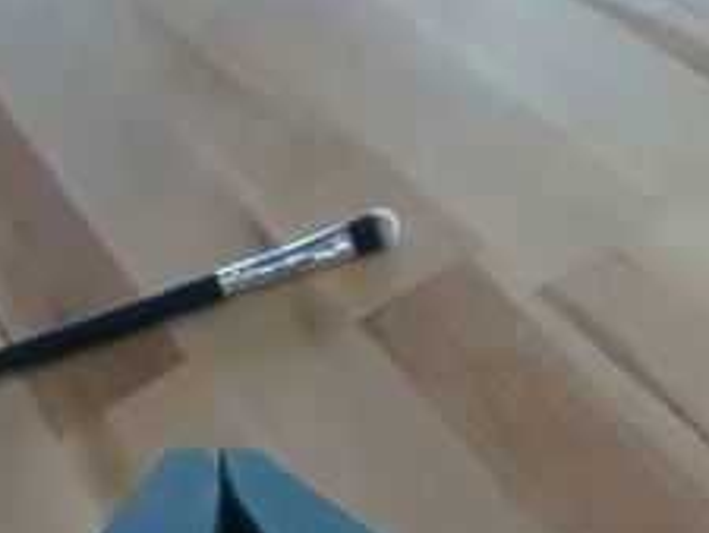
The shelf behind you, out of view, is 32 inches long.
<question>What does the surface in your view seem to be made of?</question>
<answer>Wood, in strips</answer>
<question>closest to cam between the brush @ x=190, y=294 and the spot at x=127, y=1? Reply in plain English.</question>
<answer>That's the brush @ x=190, y=294.</answer>
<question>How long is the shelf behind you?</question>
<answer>32 inches</answer>
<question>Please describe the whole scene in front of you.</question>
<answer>A slim brush with a black handle, a shiny silver band and dark bristles with a white tip lies on a surface of light and darker brown wood strips. Its handle runs off the left edge of the view. Two blue-grey gripper tips show at the bottom, and the rest of the surface in view is clear.</answer>
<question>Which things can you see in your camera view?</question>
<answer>I can see a small brush lying on a wooden surface, and the blue-grey tips of a gripper at the bottom edge.</answer>
